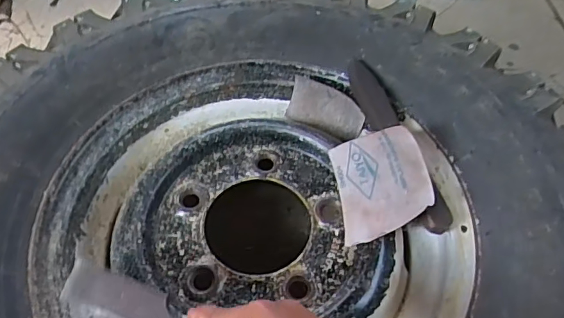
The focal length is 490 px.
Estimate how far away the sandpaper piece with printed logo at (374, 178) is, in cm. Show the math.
Opposite edges: (362, 135), (392, 231)
True size ~ 10.6 cm
Size in the image = sqrt((392 - 362)**2 + (231 - 135)**2) = 101 px
Depth = focal length * true size / size in the image = 490 * 10.6 / 101 = 51.4 cm
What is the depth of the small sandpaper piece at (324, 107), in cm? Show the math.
Opposite edges: (291, 95), (363, 123)
True size ~ 9.9 cm
Size in the image = sqrt((363 - 291)**2 + (123 - 95)**2) = 77 px
Depth = focal length * true size / size in the image = 490 * 9.9 / 77 = 63.0 cm
